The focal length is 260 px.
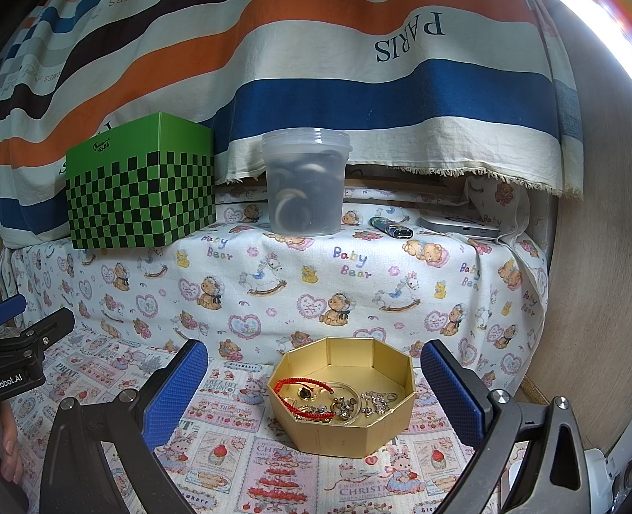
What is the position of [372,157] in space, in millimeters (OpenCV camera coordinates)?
(69, -122, 291)

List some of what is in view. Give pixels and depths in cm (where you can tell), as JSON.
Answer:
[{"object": "red cord bracelet", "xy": [307, 415]}, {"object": "lighter", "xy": [392, 228], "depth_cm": 24.9}, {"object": "lidded translucent tub", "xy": [305, 184], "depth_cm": 23.1}, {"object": "wooden wall", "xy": [594, 236]}, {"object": "gold octagonal box", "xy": [359, 434], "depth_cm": 13.6}]

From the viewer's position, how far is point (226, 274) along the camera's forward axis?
24.1 cm

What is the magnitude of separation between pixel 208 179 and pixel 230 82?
0.133m

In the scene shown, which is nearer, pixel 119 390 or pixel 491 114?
pixel 491 114

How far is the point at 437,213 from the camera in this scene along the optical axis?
1.030ft

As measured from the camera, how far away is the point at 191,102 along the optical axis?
28.9 centimetres

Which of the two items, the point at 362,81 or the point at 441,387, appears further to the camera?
the point at 362,81

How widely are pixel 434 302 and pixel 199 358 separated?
0.216 meters

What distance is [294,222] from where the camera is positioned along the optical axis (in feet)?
0.796

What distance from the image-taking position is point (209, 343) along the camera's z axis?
10.34 inches

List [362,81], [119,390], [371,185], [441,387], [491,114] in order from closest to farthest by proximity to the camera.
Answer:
[441,387]
[491,114]
[119,390]
[362,81]
[371,185]

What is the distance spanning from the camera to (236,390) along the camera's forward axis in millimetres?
218

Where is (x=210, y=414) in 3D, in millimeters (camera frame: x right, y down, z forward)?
(-95, 140, 182)

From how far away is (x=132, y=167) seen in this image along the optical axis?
0.188 metres

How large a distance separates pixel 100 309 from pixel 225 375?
0.219 m

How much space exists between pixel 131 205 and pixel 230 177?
0.376ft

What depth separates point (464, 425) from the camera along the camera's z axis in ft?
0.193
